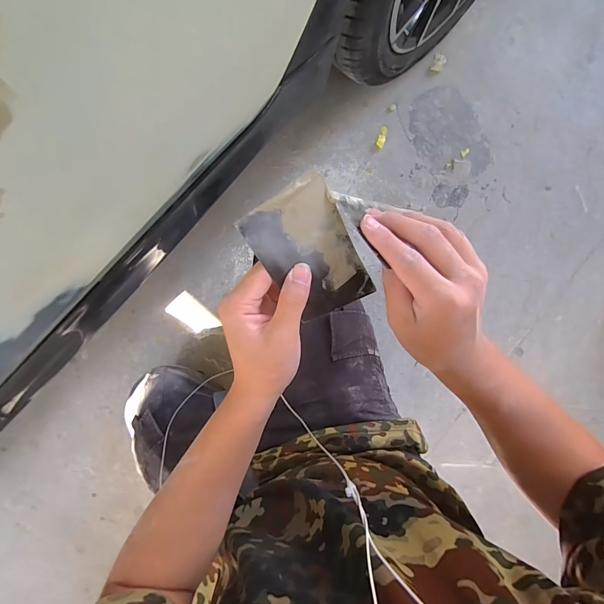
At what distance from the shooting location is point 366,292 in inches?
12.16

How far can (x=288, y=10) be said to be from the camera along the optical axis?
1.274 ft

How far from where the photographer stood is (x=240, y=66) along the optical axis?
1.336 feet

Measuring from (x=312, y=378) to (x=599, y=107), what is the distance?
1.01 meters

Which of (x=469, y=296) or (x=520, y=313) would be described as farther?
(x=520, y=313)

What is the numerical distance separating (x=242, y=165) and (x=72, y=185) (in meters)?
0.32

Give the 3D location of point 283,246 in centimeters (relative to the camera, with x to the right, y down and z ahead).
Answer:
(-1.4, -4.3, 25.9)

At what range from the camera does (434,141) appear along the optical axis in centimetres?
84.7

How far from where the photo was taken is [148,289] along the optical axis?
2.719 feet

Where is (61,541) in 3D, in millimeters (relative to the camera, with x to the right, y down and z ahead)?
(-584, 582, 805)

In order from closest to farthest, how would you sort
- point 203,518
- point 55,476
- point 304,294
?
1. point 304,294
2. point 203,518
3. point 55,476

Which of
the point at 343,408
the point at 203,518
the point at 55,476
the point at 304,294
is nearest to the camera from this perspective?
the point at 304,294

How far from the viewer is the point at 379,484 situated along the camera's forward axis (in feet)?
1.24

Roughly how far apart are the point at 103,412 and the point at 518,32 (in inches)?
55.45

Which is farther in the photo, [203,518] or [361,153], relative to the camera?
[361,153]

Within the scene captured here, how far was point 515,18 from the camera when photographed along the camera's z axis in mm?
839

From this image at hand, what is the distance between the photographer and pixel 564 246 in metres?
0.83

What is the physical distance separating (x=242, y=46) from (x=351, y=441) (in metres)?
0.52

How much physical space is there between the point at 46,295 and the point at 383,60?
0.72 m

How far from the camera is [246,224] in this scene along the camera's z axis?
0.24 meters

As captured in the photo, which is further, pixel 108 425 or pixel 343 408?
pixel 108 425

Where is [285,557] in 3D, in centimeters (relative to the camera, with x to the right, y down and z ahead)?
(-1.4, 22.2, 28.7)

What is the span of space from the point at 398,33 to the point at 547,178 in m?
0.52
